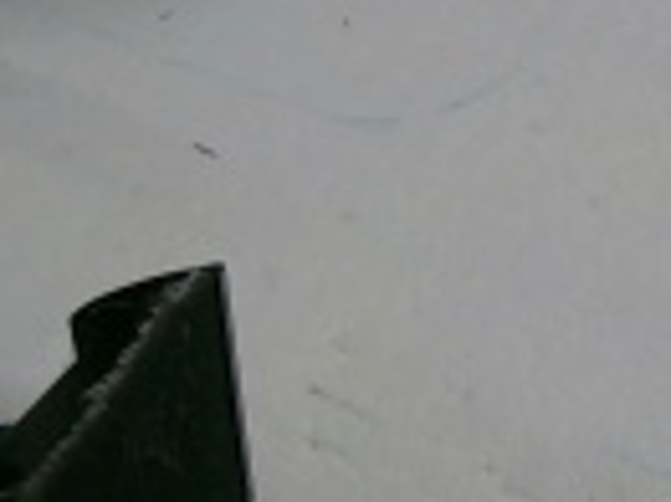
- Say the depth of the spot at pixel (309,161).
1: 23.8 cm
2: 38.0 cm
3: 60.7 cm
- 1: 23.8 cm
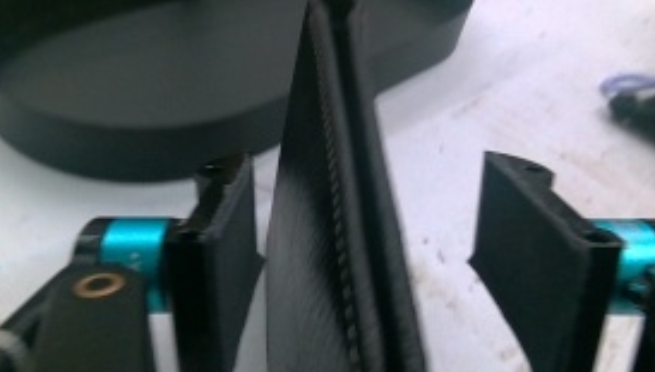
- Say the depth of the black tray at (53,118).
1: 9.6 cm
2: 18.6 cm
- 2: 18.6 cm
